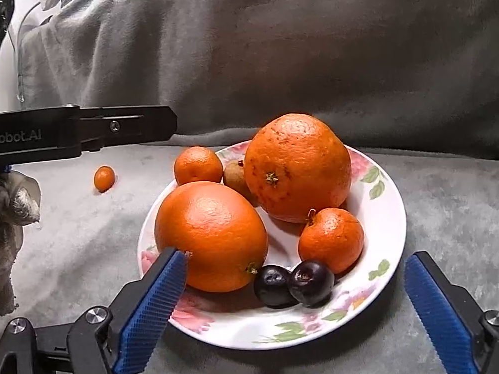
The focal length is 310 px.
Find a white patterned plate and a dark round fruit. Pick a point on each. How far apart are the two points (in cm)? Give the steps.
White patterned plate: pixel (234, 320), depth ≈ 15.3 cm
Dark round fruit: pixel (311, 281), depth ≈ 15.0 cm
Offset across the image ≈ 4.9 cm
Depth offset = 15.3 - 15.0 = 0.3 cm
Straight-line distance = √(offset across the image² + depth offset²) = √(4.9² + 0.3²) = 4.9 cm
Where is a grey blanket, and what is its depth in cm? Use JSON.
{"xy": [414, 42], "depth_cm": 21.6}
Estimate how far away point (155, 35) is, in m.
0.274
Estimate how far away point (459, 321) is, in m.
0.069
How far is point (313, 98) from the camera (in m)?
0.277
